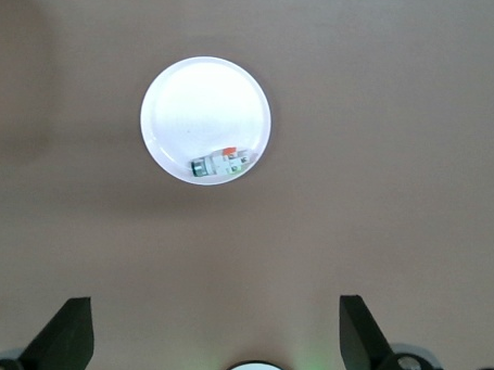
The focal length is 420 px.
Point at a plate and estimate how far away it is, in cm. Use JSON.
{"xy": [205, 110], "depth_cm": 60.8}
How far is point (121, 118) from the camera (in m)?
0.62
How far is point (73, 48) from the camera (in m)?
0.60
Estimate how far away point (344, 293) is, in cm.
67.6
